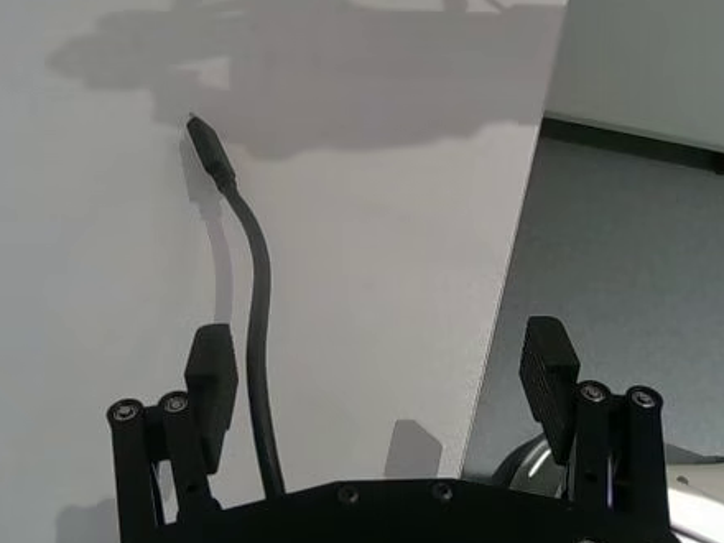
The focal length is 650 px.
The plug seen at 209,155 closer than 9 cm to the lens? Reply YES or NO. NO
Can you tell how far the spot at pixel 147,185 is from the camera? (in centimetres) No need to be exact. 22 cm
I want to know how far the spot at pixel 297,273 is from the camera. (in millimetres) 205 mm
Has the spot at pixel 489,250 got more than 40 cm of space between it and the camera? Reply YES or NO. NO
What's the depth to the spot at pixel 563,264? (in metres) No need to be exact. 0.98 m
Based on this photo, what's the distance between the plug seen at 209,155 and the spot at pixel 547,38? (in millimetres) 136 mm
